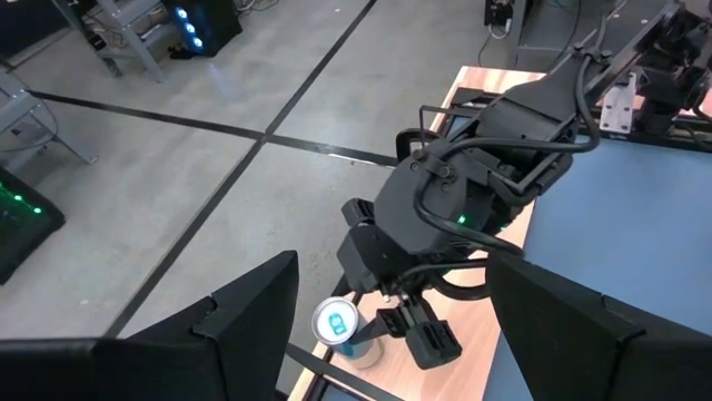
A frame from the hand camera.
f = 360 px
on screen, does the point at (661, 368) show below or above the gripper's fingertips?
below
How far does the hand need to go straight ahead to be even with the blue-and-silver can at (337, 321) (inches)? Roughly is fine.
9
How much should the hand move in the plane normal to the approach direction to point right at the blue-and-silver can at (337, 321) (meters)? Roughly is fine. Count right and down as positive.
(-0.03, 0.20)
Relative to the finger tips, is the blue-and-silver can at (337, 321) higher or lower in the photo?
lower
